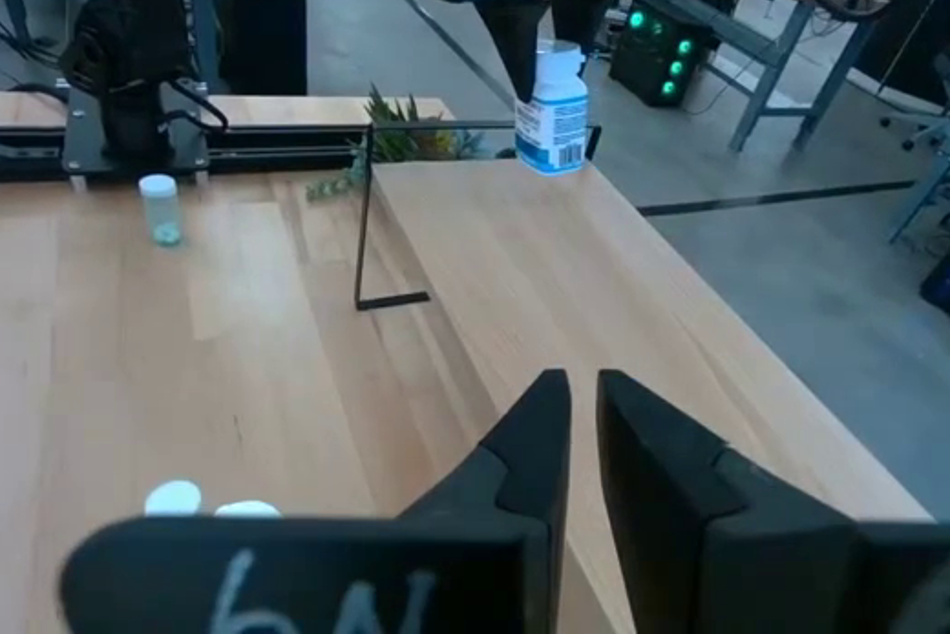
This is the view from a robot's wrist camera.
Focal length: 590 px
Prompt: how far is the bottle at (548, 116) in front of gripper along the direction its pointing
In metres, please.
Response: 0.323m.

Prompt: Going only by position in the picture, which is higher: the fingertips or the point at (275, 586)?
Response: The fingertips.

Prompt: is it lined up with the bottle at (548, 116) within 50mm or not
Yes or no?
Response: Yes.

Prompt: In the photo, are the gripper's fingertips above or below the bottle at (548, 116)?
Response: Below.

